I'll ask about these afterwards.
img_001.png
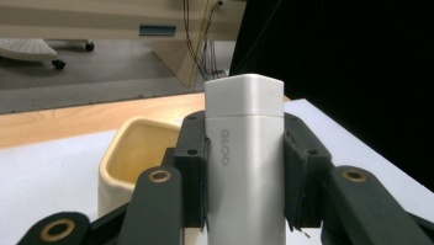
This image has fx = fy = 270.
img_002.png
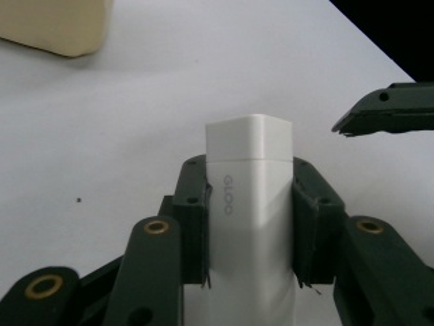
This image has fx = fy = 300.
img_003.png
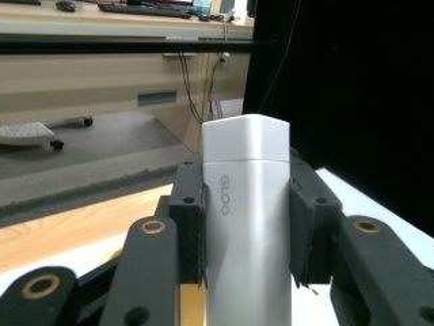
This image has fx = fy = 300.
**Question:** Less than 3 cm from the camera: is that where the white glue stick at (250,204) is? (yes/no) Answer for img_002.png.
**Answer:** No

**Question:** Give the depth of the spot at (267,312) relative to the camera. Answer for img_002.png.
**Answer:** The distance from the camera to the spot at (267,312) is 7.7 cm.

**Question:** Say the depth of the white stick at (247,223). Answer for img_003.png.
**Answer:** As far as I can tell, the white stick at (247,223) is 8.4 cm from the camera.

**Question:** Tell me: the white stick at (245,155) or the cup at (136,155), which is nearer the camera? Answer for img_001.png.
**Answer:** Between the white stick at (245,155) and the cup at (136,155), the one that comes first in depth is the white stick.

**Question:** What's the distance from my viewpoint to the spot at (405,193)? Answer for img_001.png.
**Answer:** Relative to the camera, the spot at (405,193) sits at a depth of 42.0 cm.

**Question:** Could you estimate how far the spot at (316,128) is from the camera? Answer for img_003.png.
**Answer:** Along the camera's viewing axis, the spot at (316,128) is 149.1 cm out.

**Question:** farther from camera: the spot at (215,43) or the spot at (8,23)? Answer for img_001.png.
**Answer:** Of the spot at (215,43) and the spot at (8,23), the one sitting further away is the spot at (215,43).

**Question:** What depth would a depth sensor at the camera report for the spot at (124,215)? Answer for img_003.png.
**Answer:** The depth of the spot at (124,215) is 42.7 cm.

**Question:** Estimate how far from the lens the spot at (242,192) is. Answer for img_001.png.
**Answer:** The spot at (242,192) has a depth from the camera of 8.2 cm.

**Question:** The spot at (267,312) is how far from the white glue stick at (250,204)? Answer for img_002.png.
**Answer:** The straight-line distance between the white glue stick at (250,204) and the spot at (267,312) is 2.9 cm.

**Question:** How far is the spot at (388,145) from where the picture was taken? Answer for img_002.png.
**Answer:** The spot at (388,145) lies at roughly 28.9 cm from the camera.

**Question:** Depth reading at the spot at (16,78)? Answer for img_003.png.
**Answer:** The picture puts the spot at (16,78) at a depth of 109.1 cm.

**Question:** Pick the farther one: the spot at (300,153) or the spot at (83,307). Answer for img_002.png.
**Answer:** Ranking the spot at (300,153) and the spot at (83,307) by depth, the farther comes out as the spot at (300,153).

